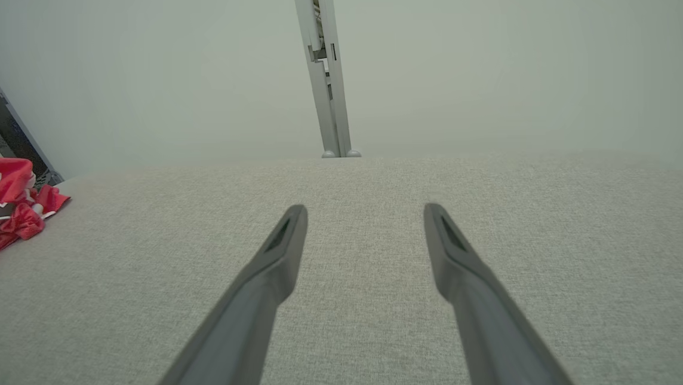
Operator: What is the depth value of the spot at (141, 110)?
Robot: About 0.84 m.
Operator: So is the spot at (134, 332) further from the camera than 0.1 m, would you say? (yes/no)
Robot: Yes.
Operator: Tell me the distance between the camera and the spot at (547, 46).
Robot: About 0.58 m.
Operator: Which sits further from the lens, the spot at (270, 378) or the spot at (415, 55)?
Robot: The spot at (415, 55).
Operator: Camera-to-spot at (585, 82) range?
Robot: About 0.61 m.
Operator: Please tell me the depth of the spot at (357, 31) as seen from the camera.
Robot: About 0.63 m.
